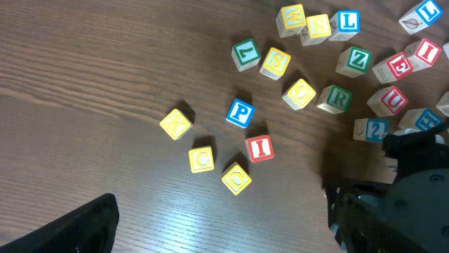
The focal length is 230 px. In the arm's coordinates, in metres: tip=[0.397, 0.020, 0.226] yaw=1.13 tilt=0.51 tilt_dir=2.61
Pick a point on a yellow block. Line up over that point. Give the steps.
Yellow block: at (200, 154)
Where the gripper would land: (216, 158)
Gap right in the image ≈ -0.021 m
Gap up in the image ≈ 0.008 m
Image right, in the arm's axes = (cos(yaw), sin(yaw)) = (cos(1.13), sin(1.13)) = (0.427, 0.904)
Image up, in the arm's axes = (-sin(yaw), cos(yaw)) = (-0.904, 0.427)
Move = gap right · image right + gap up · image up = -0.021 · (0.427, 0.904) + 0.008 · (-0.904, 0.427) = (-0.016, -0.016) m
New position = tip + move = (0.397, 0.020) + (-0.016, -0.016) = (0.381, 0.004) m
Length of the move = √((-0.016)² + (-0.016)²) = 0.023 m
Already lined up (within 0.02 m)? 0.023 ≥ 0.02, so no
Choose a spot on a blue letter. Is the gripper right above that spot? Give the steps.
Blue letter: at (242, 109)
Where the gripper would land: (216, 158)
Gap right in the image ≈ 0.032 m
Gap up in the image ≈ 0.067 m
Image right, in the arm's axes = (cos(yaw), sin(yaw)) = (cos(1.13), sin(1.13)) = (0.427, 0.904)
Image up, in the arm's axes = (-sin(yaw), cos(yaw)) = (-0.904, 0.427)
Move = gap right · image right + gap up · image up = 0.032 · (0.427, 0.904) + 0.067 · (-0.904, 0.427) = (-0.047, 0.058) m
New position = tip + move = (0.397, 0.020) + (-0.047, 0.058) = (0.350, 0.078) m
Length of the move = √((-0.047)² + 0.058²) = 0.075 m
Lined up (within 0.02 m)? 0.075 ≥ 0.02, so no
